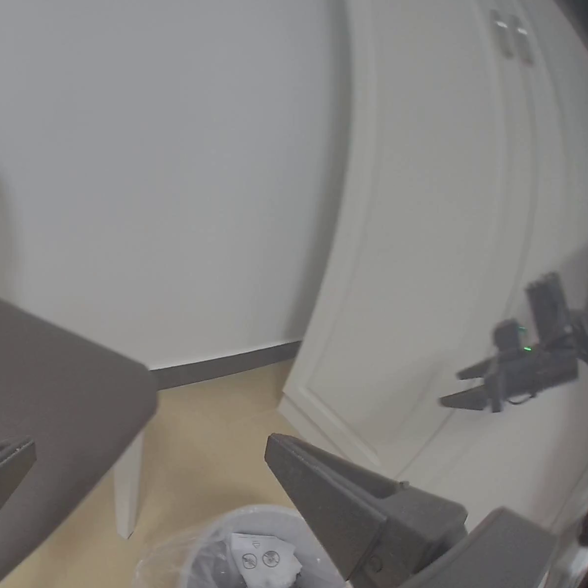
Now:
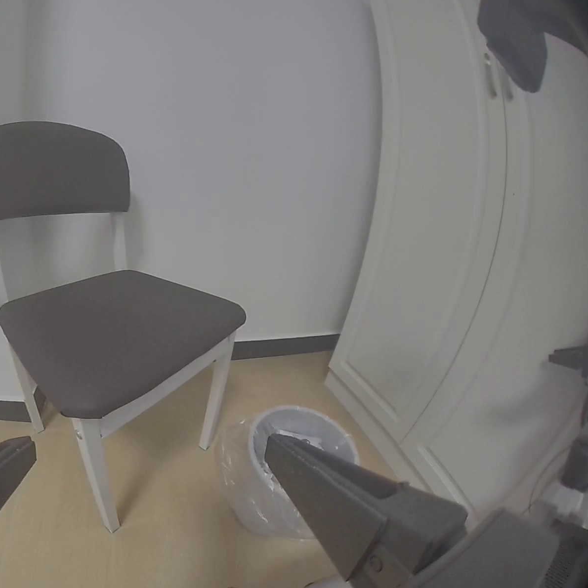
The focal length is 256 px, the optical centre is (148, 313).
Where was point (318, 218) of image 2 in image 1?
[265, 204]
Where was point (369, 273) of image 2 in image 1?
[338, 276]
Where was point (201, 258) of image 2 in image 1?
[103, 261]
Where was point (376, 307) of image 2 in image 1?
[350, 321]
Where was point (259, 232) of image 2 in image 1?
[187, 222]
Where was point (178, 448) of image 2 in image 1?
[88, 540]
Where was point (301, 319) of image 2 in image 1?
[244, 333]
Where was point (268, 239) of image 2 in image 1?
[199, 231]
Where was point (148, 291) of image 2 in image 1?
out of view
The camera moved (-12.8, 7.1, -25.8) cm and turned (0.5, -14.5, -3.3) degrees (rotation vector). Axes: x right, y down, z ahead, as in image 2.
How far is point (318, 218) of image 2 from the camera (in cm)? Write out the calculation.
In image 1: (265, 204)
Lens distortion: too large to triangulate
Depth by eye ≈ 80.1 cm
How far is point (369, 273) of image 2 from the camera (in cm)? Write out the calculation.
In image 1: (338, 276)
Lens distortion: too large to triangulate
Depth by eye ≈ 64.1 cm
